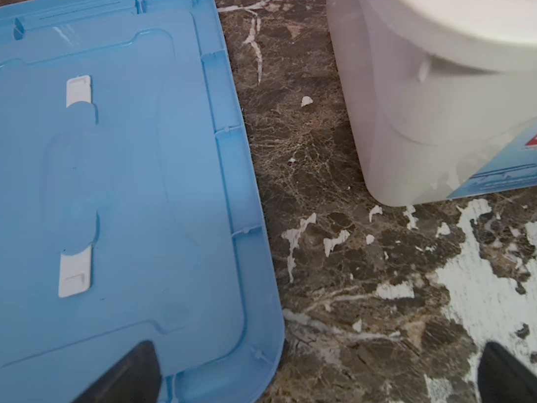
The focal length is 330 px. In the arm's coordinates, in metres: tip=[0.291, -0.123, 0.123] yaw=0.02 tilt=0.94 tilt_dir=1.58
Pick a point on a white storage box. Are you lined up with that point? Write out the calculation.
White storage box: at (490, 102)
Going straight down, the gripper lands at: (311, 358)
Error right in the image ≈ 0.059 m
Error up in the image ≈ 0.071 m
Image right, in the arm's axes = (cos(yaw), sin(yaw)) = (cos(0.02), sin(0.02)) = (1.000, 0.020)
Image up, in the arm's axes = (-sin(yaw), cos(yaw)) = (-0.020, 1.000)
Move = error right × image right + error up × image up = 0.059 × (1.000, 0.020) + 0.071 × (-0.020, 1.000) = (0.058, 0.072) m
Goal = tip + move = (0.291, -0.123) + (0.058, 0.072) = (0.349, -0.051) m
Length of the move = √(0.058² + 0.072²) = 0.092 m
Lined up (within 0.02 m)? 0.092 ≥ 0.02, so no
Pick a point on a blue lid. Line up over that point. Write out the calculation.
Blue lid: at (65, 229)
Going straight down, the gripper lands at: (311, 358)
Error right in the image ≈ -0.165 m
Error up in the image ≈ 0.073 m
Image right, in the arm's axes = (cos(yaw), sin(yaw)) = (cos(0.02), sin(0.02)) = (1.000, 0.020)
Image up, in the arm's axes = (-sin(yaw), cos(yaw)) = (-0.020, 1.000)
Move = error right × image right + error up × image up = -0.165 × (1.000, 0.020) + 0.073 × (-0.020, 1.000) = (-0.166, 0.070) m
Goal = tip + move = (0.291, -0.123) + (-0.166, 0.070) = (0.125, -0.053) m
Length of the move = √((-0.166)² + 0.070²) = 0.180 m
Lined up already (within 0.02 m)? 0.180 ≥ 0.02, so no
